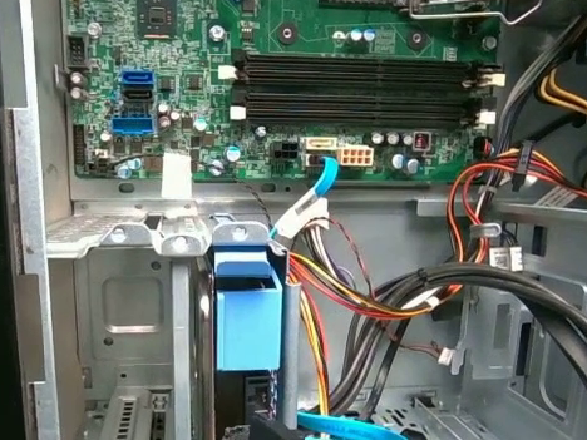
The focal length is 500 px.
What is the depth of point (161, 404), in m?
0.301
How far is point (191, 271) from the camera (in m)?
0.160
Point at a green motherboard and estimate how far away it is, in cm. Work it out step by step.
Location: (253, 69)
Edges: (67, 72), (486, 72)
Span in the image = 486 - 67 = 419 px
Real span ≈ 23.1 cm
Distance = focal length · real span / span in the image = 500 · 23.1 / 419 = 27.6 cm
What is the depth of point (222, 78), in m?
0.257
